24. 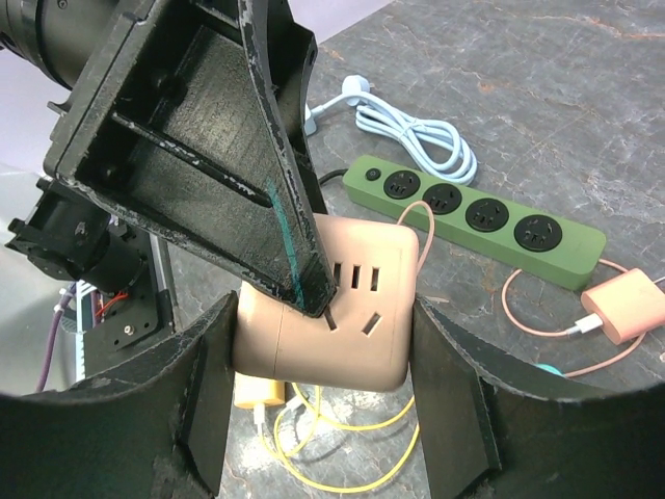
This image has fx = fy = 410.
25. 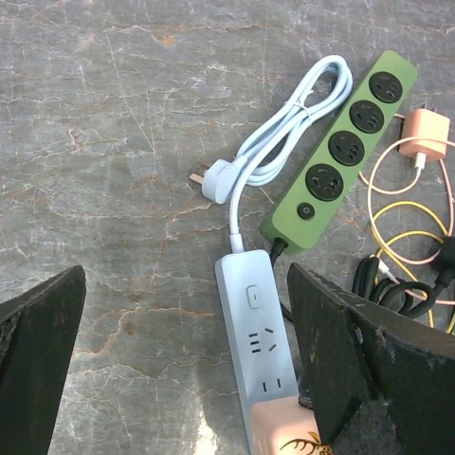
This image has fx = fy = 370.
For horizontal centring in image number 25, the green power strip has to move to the left.
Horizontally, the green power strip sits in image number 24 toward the right.
